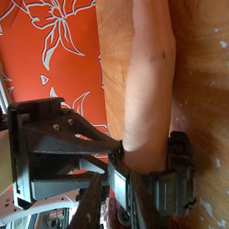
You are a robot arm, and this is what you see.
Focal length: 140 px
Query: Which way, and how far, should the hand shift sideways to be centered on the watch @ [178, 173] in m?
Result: About 0.043 metres to the right, I think.
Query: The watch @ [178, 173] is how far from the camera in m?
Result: The watch @ [178, 173] sits about 0.098 metres away.
